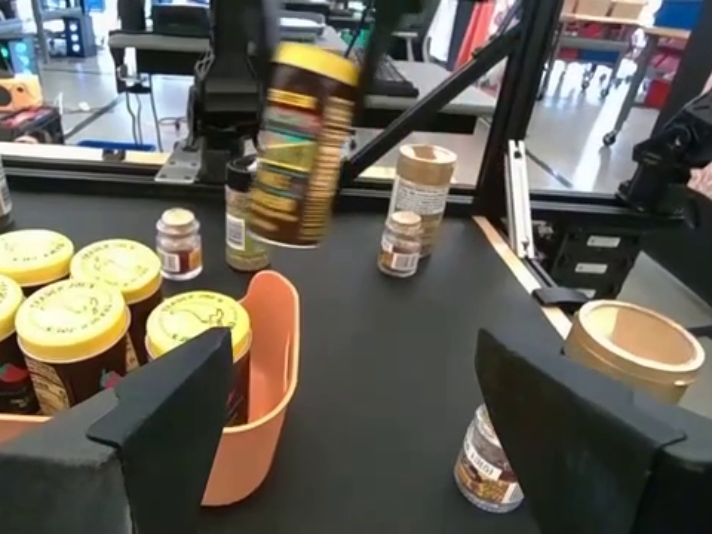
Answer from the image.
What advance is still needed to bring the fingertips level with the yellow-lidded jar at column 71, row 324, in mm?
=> Approx. 100 mm
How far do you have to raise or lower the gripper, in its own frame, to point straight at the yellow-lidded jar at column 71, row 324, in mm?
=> Down by 41 mm
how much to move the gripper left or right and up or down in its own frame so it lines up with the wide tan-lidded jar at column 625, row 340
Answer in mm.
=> Right by 151 mm; down by 60 mm
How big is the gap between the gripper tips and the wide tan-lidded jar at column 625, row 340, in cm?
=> Approx. 20.3 cm
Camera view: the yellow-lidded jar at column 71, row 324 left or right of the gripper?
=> Left
